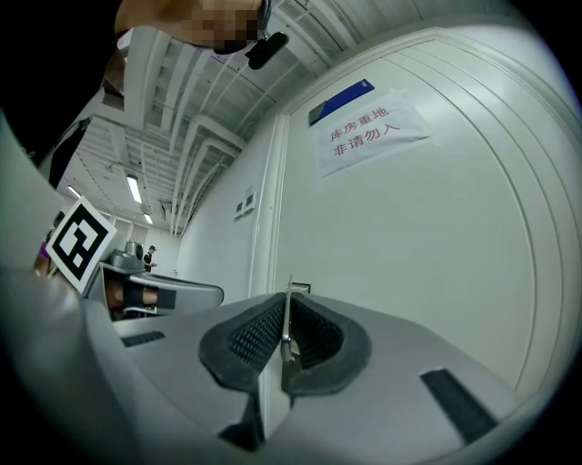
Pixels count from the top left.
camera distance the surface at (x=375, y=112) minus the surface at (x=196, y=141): -802 mm.
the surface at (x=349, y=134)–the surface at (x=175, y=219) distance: 4281 mm.
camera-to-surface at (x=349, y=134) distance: 332 mm.
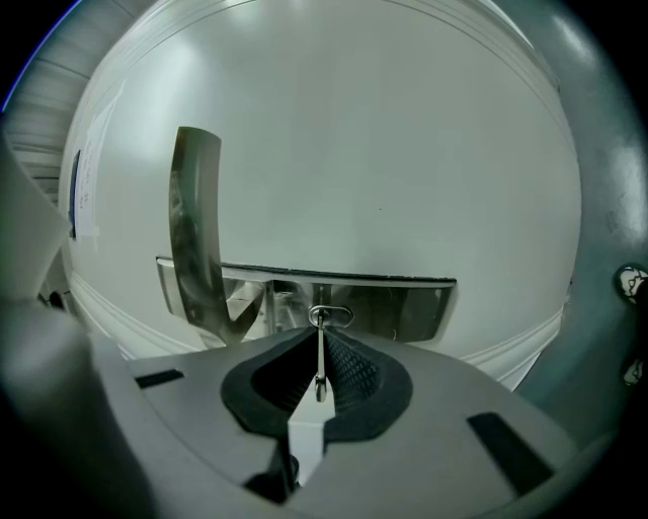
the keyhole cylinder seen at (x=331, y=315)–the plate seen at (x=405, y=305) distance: 70 mm.
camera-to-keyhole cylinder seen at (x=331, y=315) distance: 126 mm.
